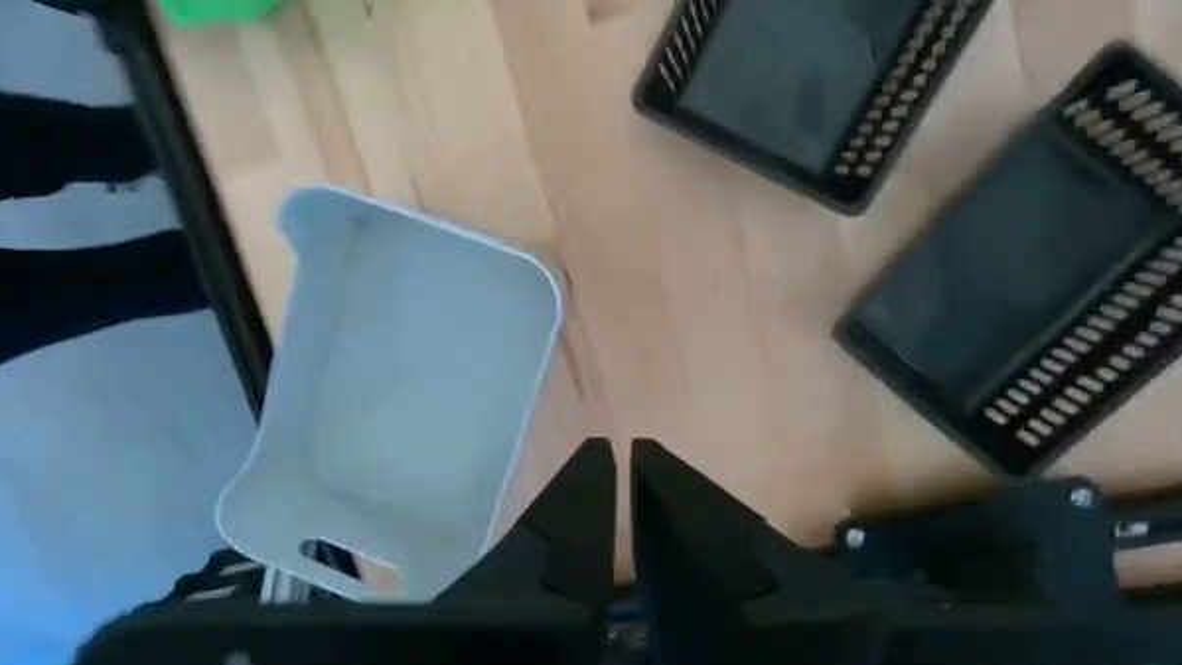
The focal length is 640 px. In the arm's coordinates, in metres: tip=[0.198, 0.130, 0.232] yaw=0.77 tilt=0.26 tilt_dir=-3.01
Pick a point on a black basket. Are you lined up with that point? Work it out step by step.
Black basket: at (1025, 316)
Where the gripper would land: (678, 298)
Offset right in the image ≈ 0.160 m
Offset up in the image ≈ -0.003 m
Image right, in the arm's axes = (cos(yaw), sin(yaw)) = (cos(0.77), sin(0.77)) = (0.718, 0.696)
Image up, in the arm's axes = (-sin(yaw), cos(yaw)) = (-0.696, 0.718)
Move = offset right * image right + offset up * image up = 0.160 * (0.718, 0.696) + (-0.003) * (-0.696, 0.718) = (0.117, 0.109) m
Goal = tip + move = (0.198, 0.130) + (0.117, 0.109) = (0.315, 0.239) m
Length of the move = sqrt(0.117^2 + 0.109^2) = 0.160 m
Lined up (within 0.02 m)? 0.160 >= 0.02, so no
